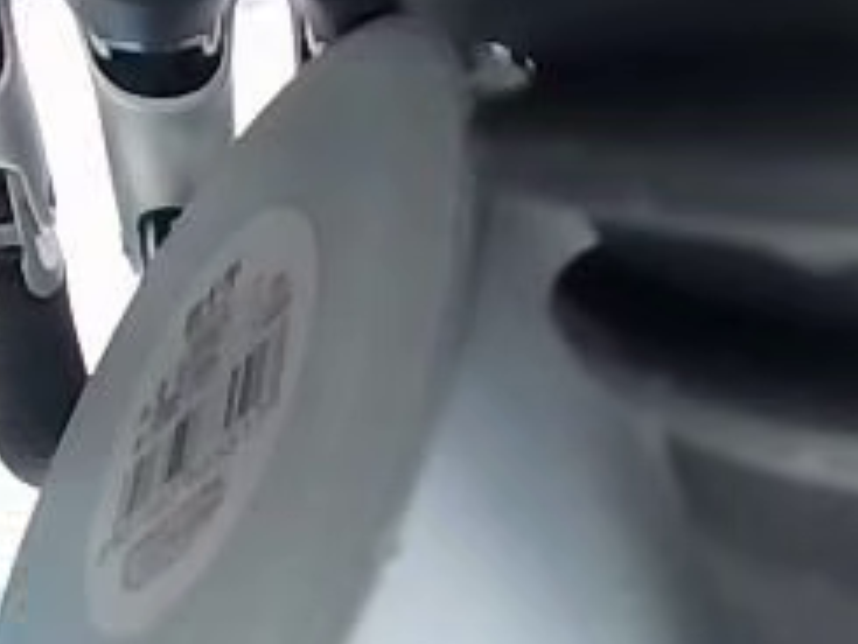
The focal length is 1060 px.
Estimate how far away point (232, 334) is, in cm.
10.2
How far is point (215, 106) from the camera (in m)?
0.157
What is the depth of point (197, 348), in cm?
10.8
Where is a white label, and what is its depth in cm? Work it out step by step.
Pixel: (211, 404)
Opposite edges: (111, 630), (297, 211)
Apparent size = sqrt((297 - 111)^2 + (630 - 211)^2) = 458 px
True size: about 4.3 cm
Depth = focal length * true size / apparent size = 1060 * 4.3 / 458 = 10.0 cm
